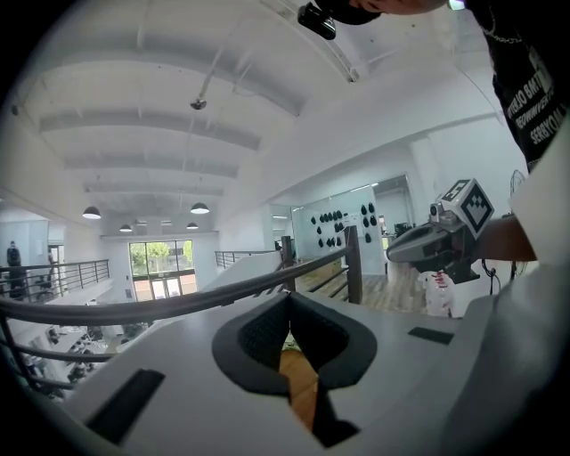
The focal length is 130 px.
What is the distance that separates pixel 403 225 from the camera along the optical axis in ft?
16.862

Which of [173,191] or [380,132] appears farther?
[173,191]

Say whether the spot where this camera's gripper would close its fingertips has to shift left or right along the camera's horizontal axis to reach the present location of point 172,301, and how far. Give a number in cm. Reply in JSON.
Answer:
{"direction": "left", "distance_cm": 47.6}

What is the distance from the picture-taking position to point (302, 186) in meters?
2.641

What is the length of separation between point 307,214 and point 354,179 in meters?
2.087

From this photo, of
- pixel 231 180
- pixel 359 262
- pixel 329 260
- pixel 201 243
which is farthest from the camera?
pixel 201 243

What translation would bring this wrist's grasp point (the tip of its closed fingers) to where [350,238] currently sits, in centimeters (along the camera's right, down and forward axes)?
(84.9, 9.8, 160.8)

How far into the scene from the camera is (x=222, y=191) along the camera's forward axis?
17.309 ft

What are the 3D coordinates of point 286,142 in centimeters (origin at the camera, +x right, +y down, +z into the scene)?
(-1.3, -176.5, 255.5)

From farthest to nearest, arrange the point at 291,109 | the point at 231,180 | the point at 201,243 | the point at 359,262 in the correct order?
the point at 201,243 → the point at 231,180 → the point at 291,109 → the point at 359,262

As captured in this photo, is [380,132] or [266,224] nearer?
[380,132]

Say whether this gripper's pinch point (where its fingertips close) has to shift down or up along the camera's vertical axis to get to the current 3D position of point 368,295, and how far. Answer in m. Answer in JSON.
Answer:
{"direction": "down", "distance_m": 1.212}

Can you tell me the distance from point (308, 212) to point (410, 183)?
3.096m

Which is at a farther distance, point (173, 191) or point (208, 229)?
point (208, 229)

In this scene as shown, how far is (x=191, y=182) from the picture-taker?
413.7 cm

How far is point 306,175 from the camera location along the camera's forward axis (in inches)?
88.56

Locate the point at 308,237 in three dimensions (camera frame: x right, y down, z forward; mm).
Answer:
(754, 359, 4639)

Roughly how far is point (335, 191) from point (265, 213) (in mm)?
2086

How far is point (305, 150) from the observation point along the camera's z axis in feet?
7.257

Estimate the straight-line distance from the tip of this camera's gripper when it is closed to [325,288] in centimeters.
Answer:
331.8

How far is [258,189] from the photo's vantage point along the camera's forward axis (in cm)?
334.5

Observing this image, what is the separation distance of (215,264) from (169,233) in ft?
8.455

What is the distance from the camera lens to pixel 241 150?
131.80 inches

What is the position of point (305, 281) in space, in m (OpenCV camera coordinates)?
(0.509, 1.547, 3.620)

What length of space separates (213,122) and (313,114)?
6.813ft

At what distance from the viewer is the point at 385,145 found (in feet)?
4.376

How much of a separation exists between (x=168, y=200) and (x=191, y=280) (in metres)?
3.938
